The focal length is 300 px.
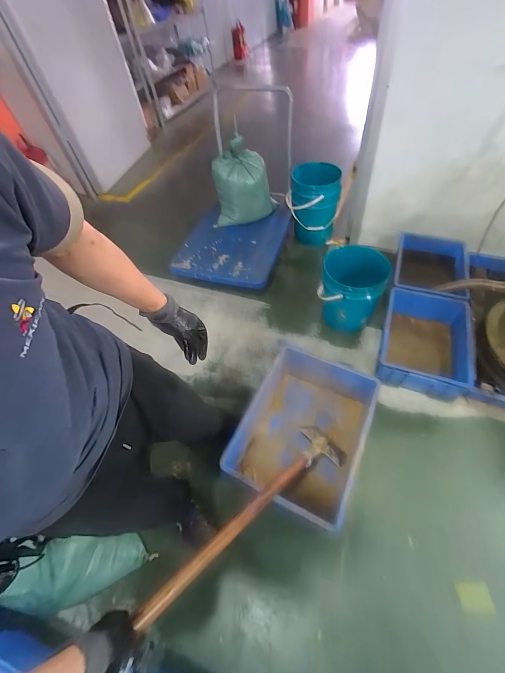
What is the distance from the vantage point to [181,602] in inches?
35.55

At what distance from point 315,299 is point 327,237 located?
602 millimetres

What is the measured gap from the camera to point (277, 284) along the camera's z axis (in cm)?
182.3

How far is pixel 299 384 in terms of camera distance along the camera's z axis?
1.37m

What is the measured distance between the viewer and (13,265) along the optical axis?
0.763 ft

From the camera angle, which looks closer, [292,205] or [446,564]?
[446,564]

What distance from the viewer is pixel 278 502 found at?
94.8 centimetres

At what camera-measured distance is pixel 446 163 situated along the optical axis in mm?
1464

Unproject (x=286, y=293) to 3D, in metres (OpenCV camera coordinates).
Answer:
(0.220, -0.274, 1.772)

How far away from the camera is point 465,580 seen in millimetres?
968

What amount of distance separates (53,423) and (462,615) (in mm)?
1272

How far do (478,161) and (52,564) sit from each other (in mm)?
2263

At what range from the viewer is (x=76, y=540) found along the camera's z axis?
39.09 inches

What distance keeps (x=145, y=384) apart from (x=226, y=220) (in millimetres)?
1438

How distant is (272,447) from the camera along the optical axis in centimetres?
121.6

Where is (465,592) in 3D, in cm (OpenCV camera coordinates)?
(67.3, 78.7, 95.0)

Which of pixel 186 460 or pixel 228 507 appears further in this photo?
pixel 186 460

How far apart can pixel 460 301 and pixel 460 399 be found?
46.7 centimetres

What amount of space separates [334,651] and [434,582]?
0.37 meters

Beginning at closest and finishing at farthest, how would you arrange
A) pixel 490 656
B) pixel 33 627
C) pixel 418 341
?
pixel 490 656 < pixel 33 627 < pixel 418 341

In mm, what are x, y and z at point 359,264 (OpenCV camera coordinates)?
(491, -335, 1287)

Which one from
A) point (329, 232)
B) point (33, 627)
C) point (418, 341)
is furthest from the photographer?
point (329, 232)

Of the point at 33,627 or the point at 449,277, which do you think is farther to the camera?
the point at 449,277
